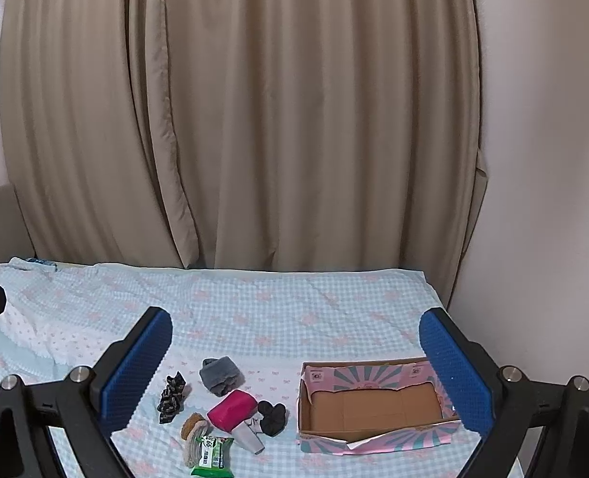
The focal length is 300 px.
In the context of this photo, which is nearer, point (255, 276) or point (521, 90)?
point (521, 90)

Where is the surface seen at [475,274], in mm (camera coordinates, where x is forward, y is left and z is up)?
(880, -631, -131)

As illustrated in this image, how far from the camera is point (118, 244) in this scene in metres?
1.074

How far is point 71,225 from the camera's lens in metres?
1.077

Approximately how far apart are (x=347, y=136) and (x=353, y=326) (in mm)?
570

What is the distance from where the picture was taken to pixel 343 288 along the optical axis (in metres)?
0.904

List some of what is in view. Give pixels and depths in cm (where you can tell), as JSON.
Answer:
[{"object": "brown sock", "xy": [194, 427], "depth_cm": 47.5}, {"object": "green wipes pack", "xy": [212, 457], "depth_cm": 42.1}, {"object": "grey fabric roll", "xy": [220, 374], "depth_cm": 59.2}, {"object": "wall", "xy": [581, 188]}, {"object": "magenta pouch", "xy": [232, 410], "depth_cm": 51.7}, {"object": "patterned dark cloth", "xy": [170, 396], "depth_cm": 54.5}]

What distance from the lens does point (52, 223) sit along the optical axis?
1.106 meters

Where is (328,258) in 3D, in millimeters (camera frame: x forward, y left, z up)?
(1095, -129, -73)

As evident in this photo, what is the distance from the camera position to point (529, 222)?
1.939 feet

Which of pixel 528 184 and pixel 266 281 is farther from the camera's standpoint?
pixel 266 281

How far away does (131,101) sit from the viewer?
0.818 meters

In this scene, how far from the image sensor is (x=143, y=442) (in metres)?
0.463

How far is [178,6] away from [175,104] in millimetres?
366

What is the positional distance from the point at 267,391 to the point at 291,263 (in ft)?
1.879

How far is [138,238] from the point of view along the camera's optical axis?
41.37 inches

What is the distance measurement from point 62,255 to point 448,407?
5.541ft
